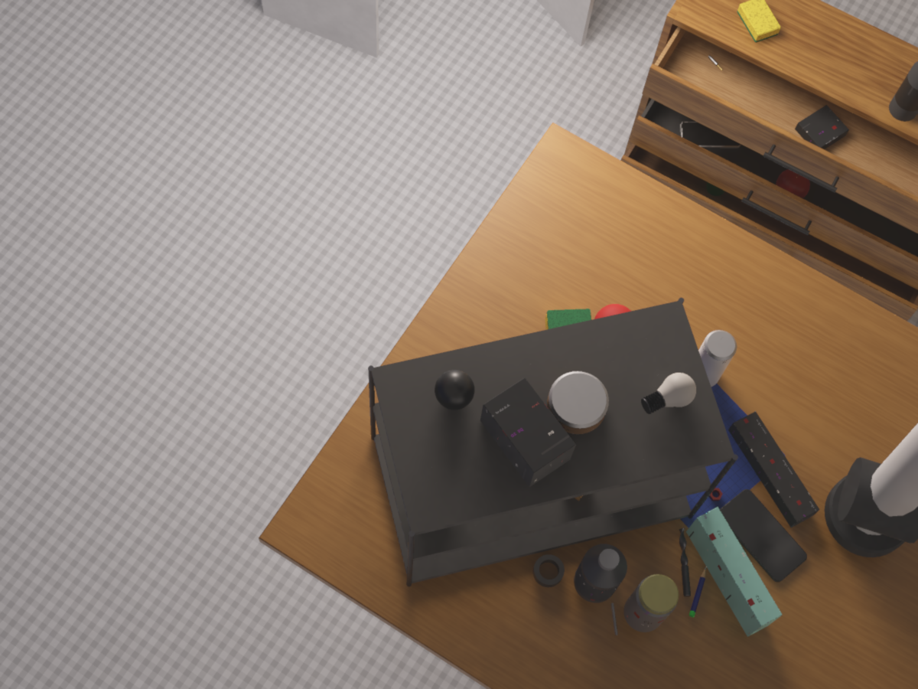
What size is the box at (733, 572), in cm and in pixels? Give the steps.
Real size ≈ 19.2 cm
Opposite edges: (700, 517), (765, 626)
Size in pixels = √((765 - 700)² + (626 - 517)²) = 127 px
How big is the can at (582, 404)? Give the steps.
Real size ≈ 8.7 cm
Opposite edges: (561, 377), (598, 425)
Size in pixels = √((598 - 561)² + (425 - 377)²) = 61 px
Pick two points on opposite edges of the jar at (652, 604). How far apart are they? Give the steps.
Real size ≈ 6.0 cm
Opposite edges: (635, 590), (667, 616)
Size in pixels = √((667 - 635)² + (616 - 590)²) = 41 px
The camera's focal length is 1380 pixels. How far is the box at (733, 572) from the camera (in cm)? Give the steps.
Depth = focal length · real size / size in pixels = 1380 · 19.2 / 127 = 208.6 cm
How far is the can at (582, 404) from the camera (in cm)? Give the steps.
Depth = focal length · real size / size in pixels = 1380 · 8.7 / 61 = 196.8 cm
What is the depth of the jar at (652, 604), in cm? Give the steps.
Depth = focal length · real size / size in pixels = 1380 · 6.0 / 41 = 202.0 cm
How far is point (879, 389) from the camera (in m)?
2.349
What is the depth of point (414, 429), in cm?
194.9
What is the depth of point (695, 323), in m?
2.380
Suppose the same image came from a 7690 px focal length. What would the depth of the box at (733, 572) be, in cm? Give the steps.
Depth = focal length · real size / size in pixels = 7690 · 19.2 / 127 = 1162.6 cm
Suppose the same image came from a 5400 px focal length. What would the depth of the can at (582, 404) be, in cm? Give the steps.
Depth = focal length · real size / size in pixels = 5400 · 8.7 / 61 = 770.2 cm
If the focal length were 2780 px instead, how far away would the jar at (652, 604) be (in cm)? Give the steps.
Depth = focal length · real size / size in pixels = 2780 · 6.0 / 41 = 406.8 cm
